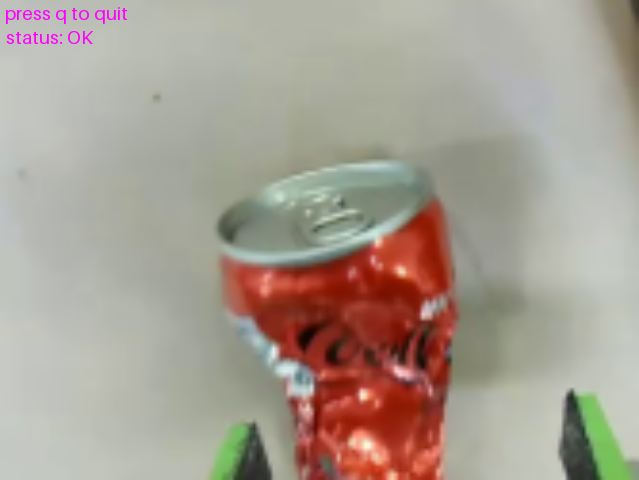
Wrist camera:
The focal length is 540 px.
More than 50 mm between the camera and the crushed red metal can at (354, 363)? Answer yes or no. yes
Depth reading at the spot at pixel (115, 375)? about 171 mm
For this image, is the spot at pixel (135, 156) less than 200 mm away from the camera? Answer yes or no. yes
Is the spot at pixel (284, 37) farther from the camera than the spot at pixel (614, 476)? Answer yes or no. yes
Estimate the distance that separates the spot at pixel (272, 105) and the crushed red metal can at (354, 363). about 69 mm
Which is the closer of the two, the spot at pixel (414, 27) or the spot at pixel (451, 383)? the spot at pixel (414, 27)
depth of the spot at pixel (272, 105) about 140 mm
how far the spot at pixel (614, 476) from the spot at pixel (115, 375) about 152 mm
